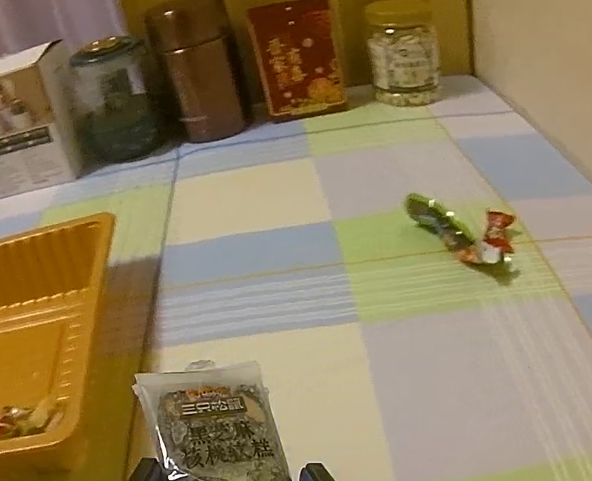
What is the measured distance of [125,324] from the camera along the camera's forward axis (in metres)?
0.453

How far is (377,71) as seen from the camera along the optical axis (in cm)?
74.1

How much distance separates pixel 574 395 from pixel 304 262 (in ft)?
0.835

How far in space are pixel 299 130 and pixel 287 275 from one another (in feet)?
1.004

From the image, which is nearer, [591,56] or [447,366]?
[447,366]

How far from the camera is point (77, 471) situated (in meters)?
0.330

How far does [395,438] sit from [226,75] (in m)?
0.537

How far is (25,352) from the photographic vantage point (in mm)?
440

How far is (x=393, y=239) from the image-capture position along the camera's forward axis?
498mm

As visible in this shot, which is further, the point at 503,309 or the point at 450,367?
the point at 503,309

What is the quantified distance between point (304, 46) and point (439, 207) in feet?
1.103

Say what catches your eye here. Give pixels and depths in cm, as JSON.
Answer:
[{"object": "tray", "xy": [26, 242], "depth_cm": 48.3}, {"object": "red candy", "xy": [498, 228], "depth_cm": 46.7}, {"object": "dark sesame-cake packet", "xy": [223, 466], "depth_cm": 13.1}]

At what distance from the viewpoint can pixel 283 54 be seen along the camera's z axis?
69.7 cm

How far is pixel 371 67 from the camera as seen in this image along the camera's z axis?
74.7 centimetres

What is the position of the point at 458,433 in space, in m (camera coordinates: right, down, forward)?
(0.105, 0.116, 0.321)

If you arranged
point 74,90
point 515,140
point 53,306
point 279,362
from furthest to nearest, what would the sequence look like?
1. point 74,90
2. point 515,140
3. point 53,306
4. point 279,362

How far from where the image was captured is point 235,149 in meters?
0.708

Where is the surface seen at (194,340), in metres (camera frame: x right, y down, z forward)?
(-0.079, 0.078, 0.424)
